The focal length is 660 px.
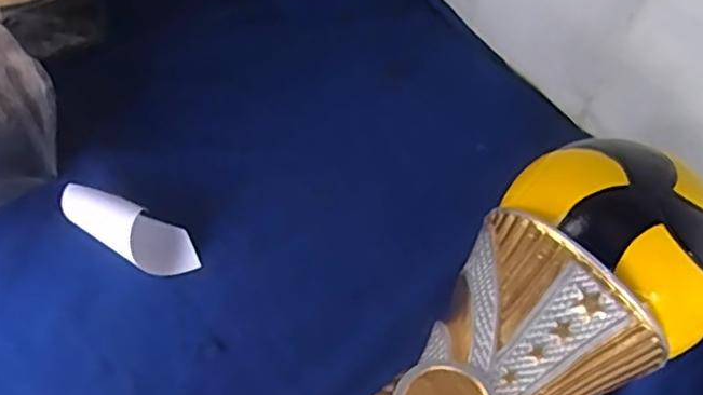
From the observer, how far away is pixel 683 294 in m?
0.473

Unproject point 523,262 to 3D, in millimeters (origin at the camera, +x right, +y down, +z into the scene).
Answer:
(118, 45, 450)

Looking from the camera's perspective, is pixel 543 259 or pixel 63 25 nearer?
pixel 543 259

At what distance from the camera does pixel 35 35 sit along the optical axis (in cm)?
70.0

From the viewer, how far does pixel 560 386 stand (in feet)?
1.403

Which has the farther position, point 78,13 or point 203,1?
point 203,1

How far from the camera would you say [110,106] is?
0.711 metres

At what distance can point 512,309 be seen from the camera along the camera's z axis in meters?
0.434

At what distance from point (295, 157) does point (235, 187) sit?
7.4 centimetres

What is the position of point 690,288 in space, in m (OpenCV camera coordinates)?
(0.246, 0.066, 0.473)

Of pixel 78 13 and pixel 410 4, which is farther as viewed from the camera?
pixel 410 4

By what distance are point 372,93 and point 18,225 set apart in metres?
0.396

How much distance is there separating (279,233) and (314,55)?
0.262 meters

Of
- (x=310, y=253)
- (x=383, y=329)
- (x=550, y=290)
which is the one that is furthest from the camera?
(x=310, y=253)

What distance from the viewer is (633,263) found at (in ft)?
1.485

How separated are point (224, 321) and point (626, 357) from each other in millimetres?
323

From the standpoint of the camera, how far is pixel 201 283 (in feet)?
1.933

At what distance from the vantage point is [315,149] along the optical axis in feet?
2.313

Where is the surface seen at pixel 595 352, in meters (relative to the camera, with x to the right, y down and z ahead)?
(0.160, 0.102, 0.428)

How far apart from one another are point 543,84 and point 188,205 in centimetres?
41.9

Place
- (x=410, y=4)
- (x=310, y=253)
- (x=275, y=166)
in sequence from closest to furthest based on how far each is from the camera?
1. (x=310, y=253)
2. (x=275, y=166)
3. (x=410, y=4)

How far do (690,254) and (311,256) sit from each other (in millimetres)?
318

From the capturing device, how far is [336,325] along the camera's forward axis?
56.4 centimetres
